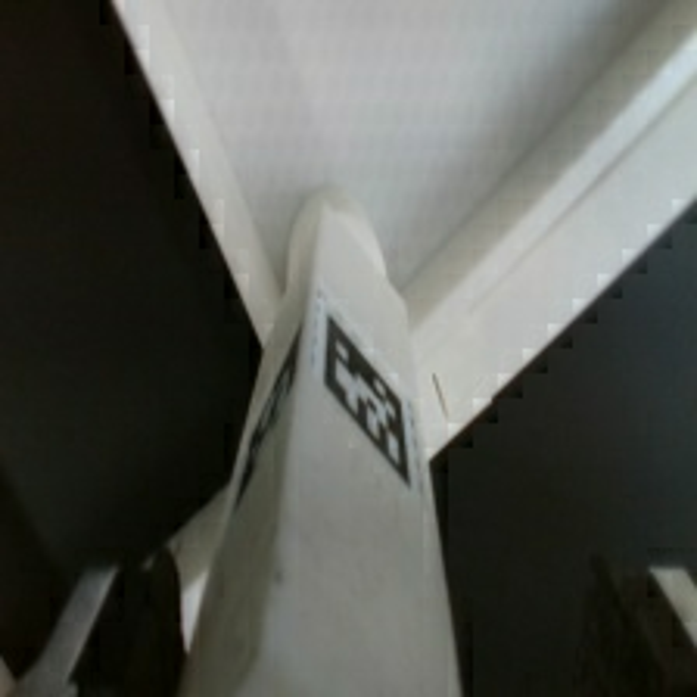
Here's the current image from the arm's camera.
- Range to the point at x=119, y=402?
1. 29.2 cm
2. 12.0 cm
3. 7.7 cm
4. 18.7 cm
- 4
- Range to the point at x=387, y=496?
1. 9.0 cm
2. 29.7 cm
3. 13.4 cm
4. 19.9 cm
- 1
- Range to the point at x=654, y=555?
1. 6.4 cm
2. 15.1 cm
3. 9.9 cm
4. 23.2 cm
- 4
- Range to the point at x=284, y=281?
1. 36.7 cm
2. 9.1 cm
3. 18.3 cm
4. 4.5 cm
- 3
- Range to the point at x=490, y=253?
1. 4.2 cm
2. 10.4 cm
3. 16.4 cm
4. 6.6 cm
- 3
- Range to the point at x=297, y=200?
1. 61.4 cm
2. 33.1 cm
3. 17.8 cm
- 3
